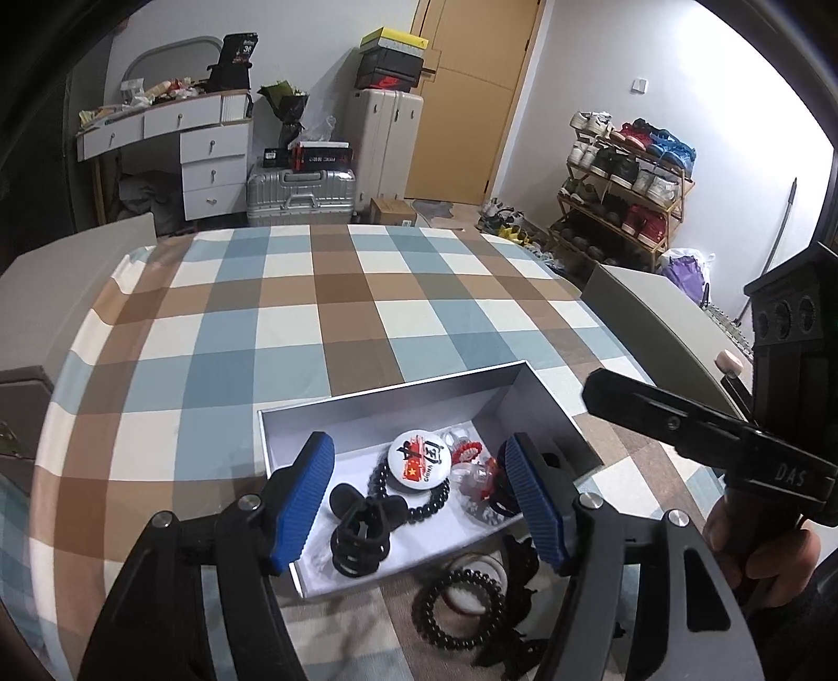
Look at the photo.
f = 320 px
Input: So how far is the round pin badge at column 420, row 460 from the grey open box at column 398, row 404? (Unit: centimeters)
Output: Around 4 cm, point to point.
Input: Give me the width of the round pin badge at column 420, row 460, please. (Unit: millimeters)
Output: 43 mm wide.
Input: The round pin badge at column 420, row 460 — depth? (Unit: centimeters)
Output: Its depth is about 20 cm.
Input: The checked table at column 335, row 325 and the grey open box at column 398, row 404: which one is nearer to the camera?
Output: That would be the grey open box.
